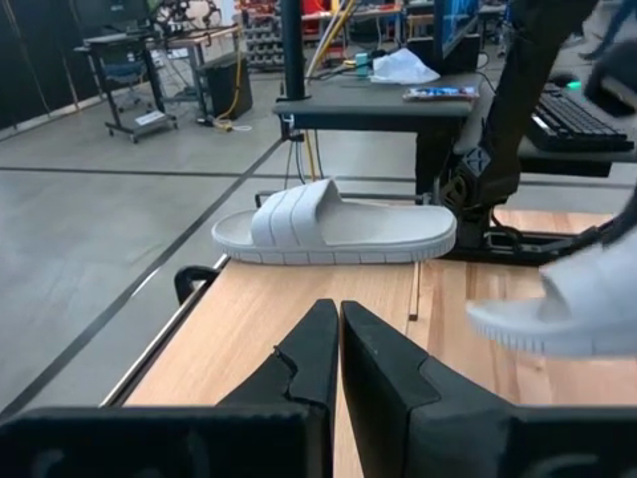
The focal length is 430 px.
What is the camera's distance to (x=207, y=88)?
139.31 inches

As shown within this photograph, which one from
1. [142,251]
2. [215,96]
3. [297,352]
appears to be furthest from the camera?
[215,96]

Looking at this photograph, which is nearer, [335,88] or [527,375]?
[527,375]

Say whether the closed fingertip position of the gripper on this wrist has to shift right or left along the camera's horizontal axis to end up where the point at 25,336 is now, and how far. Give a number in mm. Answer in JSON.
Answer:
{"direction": "left", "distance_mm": 1291}

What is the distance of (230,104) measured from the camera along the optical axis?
3.695 m

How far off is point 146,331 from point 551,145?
5.242 ft

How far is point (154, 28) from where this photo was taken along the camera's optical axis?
3.574m

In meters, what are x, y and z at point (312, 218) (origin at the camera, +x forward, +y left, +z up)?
(0.436, 0.007, 0.021)

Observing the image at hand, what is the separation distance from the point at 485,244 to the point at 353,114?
376 millimetres

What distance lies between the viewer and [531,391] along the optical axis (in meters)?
0.467

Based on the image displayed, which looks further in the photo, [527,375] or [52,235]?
[52,235]

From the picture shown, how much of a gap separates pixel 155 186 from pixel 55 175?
3.485ft

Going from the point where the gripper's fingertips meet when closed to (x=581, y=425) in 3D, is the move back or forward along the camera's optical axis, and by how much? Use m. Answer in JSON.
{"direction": "back", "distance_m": 0.074}

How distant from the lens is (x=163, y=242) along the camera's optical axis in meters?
2.328

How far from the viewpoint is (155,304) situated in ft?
6.192

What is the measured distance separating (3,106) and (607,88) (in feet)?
18.267

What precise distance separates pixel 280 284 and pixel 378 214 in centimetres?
13.9

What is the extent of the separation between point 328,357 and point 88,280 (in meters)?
2.343

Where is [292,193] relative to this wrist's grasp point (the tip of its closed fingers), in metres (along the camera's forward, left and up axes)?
(0.375, 0.035, 0.071)

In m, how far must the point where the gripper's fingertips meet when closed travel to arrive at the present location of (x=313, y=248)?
0.330

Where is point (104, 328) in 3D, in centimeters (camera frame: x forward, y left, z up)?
(179.5, 92.1, -38.5)

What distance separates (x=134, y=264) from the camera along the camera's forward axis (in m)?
2.171

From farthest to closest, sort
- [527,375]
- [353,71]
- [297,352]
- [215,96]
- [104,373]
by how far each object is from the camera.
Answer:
[215,96]
[104,373]
[353,71]
[527,375]
[297,352]

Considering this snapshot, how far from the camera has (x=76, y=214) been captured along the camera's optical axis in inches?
107.54

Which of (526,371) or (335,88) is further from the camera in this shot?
(335,88)

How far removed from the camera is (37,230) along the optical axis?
2.617 m

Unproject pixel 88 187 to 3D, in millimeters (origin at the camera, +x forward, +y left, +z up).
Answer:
(3057, 1683, 374)
